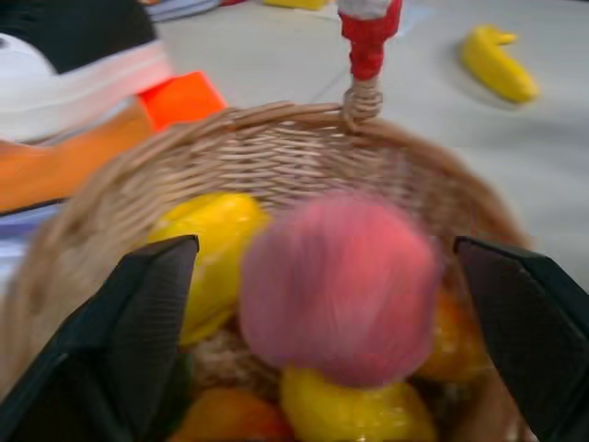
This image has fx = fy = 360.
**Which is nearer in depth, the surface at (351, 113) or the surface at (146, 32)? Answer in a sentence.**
In the comparison between the surface at (351, 113) and the surface at (146, 32), the closer to the camera is the surface at (351, 113).

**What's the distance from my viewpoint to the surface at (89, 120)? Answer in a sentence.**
In this image, the depth of the surface at (89, 120) is roughly 27.4 cm.

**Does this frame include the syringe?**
No.

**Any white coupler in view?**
No.

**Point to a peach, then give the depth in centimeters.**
(340, 280), 10.6 cm

